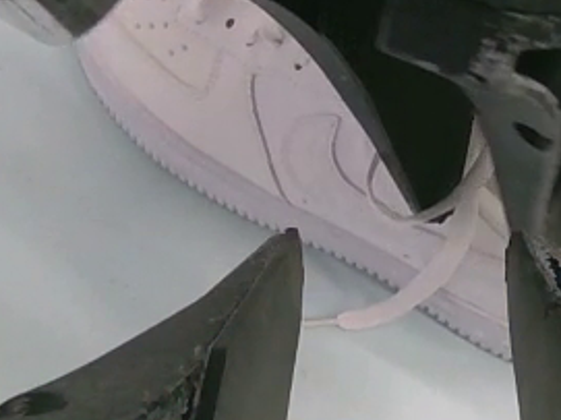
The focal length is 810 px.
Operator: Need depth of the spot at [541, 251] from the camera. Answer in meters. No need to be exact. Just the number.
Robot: 0.13
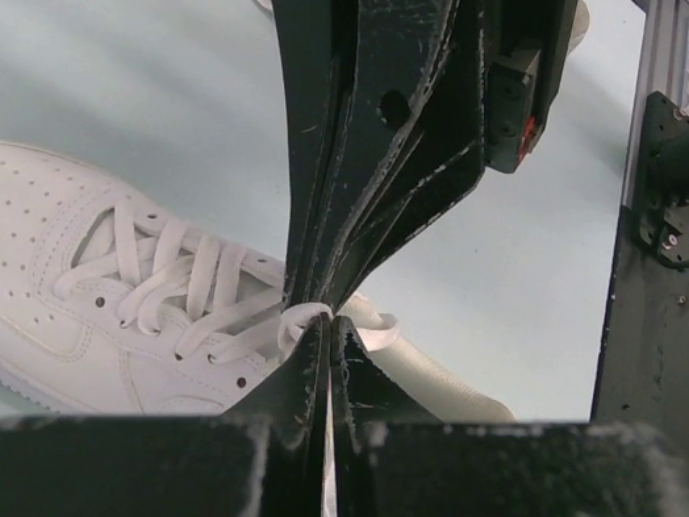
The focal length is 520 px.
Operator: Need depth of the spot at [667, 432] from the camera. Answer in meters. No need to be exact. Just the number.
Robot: 0.41
